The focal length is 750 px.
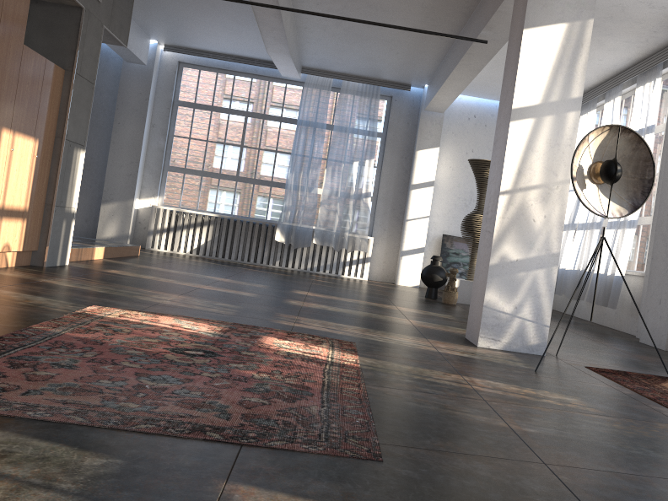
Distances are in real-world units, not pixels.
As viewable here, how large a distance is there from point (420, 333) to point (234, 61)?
965 cm

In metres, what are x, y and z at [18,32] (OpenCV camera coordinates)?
(-2.76, -1.91, 6.77)

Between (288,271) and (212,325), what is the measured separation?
890 centimetres

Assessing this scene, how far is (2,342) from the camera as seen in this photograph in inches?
145

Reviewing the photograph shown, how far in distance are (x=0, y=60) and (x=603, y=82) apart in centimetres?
930

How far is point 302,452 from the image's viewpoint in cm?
251

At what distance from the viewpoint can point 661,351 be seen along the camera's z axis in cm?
812

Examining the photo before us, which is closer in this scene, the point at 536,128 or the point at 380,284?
the point at 536,128

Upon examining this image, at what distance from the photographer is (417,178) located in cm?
1468

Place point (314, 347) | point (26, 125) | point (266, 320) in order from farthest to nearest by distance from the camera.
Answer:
point (26, 125) > point (266, 320) > point (314, 347)

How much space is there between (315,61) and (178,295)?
822 centimetres

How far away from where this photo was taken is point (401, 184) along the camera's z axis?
15.1m

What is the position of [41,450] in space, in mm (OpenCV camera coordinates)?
(-830, 571, 2218)

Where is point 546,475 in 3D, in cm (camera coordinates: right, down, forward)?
(75, 79, 260)

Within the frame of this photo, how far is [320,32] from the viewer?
1201cm

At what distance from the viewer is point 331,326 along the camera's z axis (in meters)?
6.18

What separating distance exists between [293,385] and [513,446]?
1.11 meters

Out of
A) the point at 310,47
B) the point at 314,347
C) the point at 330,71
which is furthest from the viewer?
the point at 330,71

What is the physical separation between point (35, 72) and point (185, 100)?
7840 mm

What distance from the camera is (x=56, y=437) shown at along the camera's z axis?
2357 millimetres

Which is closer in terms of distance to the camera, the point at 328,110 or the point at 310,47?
the point at 310,47

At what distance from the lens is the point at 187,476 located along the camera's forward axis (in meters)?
2.15

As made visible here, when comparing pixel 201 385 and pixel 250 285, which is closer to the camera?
pixel 201 385
